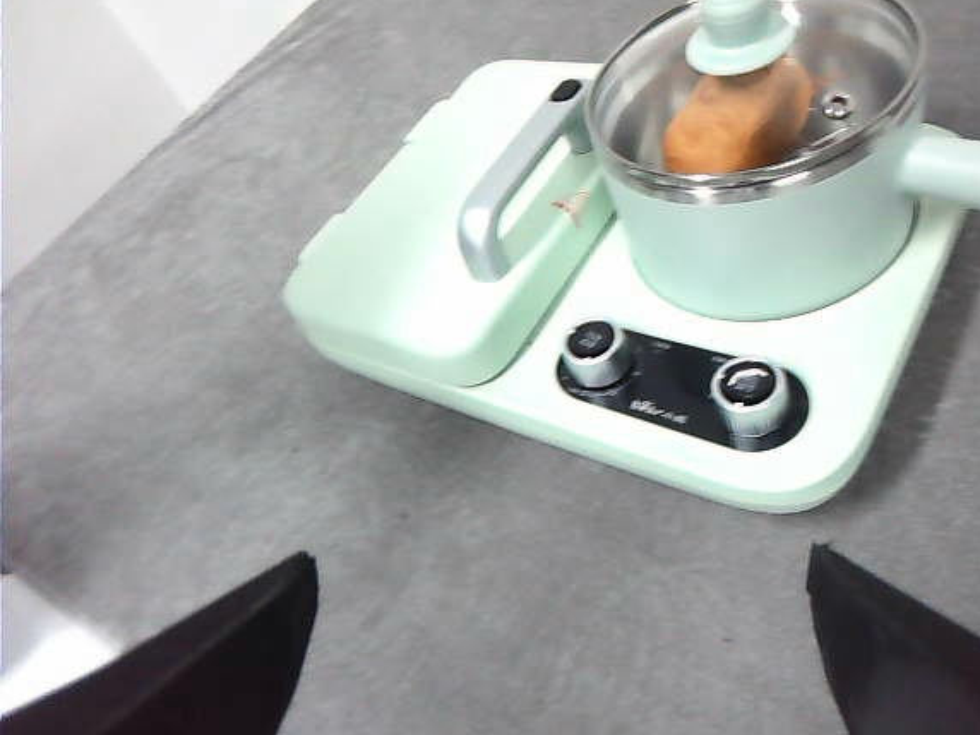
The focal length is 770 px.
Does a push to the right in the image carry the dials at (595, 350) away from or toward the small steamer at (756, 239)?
toward

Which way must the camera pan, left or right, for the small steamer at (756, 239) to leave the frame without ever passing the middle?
left

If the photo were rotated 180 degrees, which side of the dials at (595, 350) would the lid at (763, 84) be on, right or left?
left

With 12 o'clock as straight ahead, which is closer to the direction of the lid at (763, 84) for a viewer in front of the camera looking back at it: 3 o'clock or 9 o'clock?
9 o'clock

